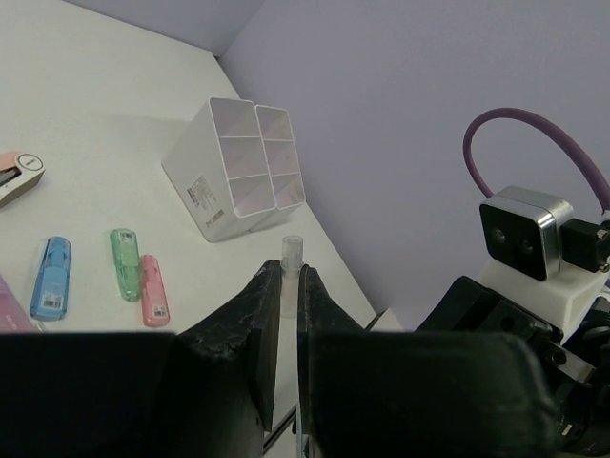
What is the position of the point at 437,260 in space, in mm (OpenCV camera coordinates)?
(259, 56, 730)

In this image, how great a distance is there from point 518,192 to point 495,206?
0.02 m

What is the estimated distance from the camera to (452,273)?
0.72 m

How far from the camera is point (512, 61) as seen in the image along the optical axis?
2.016 ft

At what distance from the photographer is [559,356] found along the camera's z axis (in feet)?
0.57

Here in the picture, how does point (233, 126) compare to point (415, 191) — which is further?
point (415, 191)

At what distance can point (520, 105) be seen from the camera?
2.027ft

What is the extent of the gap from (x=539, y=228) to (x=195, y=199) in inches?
16.92

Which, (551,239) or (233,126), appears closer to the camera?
(551,239)

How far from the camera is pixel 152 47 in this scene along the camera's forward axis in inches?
27.04

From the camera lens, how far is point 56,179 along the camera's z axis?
0.41m

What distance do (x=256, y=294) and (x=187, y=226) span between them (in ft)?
1.41

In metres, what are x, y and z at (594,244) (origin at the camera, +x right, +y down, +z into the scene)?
(0.134, 0.006, 0.171)

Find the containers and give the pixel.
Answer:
(239, 172)

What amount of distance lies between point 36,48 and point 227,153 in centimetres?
27.6

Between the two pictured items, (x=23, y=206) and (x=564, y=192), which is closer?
(x=23, y=206)

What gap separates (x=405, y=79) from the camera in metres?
0.70

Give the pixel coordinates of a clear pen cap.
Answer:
(291, 250)

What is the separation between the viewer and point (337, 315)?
9.3 centimetres
